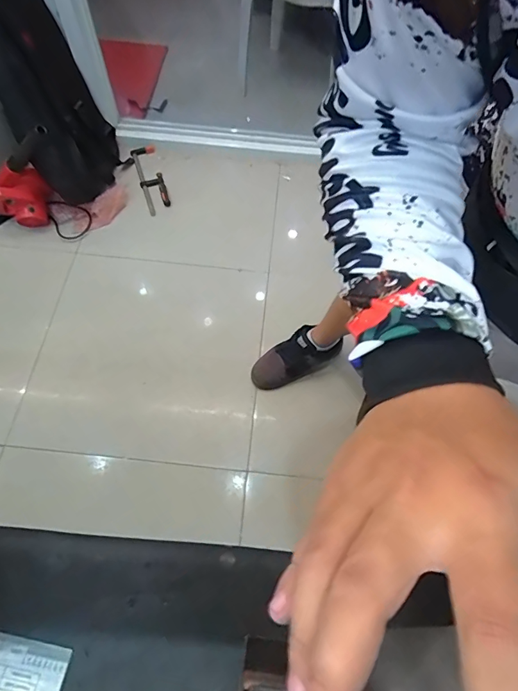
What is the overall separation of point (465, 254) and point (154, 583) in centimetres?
28.4

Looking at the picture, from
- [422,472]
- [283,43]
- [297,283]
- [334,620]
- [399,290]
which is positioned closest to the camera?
[334,620]

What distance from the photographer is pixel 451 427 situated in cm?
18.3

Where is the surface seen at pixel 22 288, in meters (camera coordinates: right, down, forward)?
(-0.723, -0.174, 1.286)

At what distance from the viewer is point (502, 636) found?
12.6cm

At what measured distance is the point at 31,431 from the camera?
1089 mm

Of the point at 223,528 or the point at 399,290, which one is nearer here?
the point at 399,290

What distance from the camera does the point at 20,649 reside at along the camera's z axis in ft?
0.810

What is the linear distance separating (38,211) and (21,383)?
0.565m

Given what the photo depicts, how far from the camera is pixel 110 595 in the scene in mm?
261

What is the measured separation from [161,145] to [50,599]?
62.89 inches

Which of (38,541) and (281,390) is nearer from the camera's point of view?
(38,541)

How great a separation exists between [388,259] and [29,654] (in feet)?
1.032

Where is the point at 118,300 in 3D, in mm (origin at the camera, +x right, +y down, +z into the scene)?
(-437, -141, 1310)

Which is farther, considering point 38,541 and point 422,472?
point 38,541

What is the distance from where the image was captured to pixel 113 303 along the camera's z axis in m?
1.300

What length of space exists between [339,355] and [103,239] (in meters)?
0.834

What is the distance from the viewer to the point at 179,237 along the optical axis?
4.595 ft

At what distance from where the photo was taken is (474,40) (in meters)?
0.225

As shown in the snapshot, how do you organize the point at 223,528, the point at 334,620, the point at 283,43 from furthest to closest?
the point at 283,43, the point at 223,528, the point at 334,620

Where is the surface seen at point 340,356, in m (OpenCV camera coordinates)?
(0.220, 0.029, 1.141)

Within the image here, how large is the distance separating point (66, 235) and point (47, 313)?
0.262 meters

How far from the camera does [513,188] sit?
0.343 m
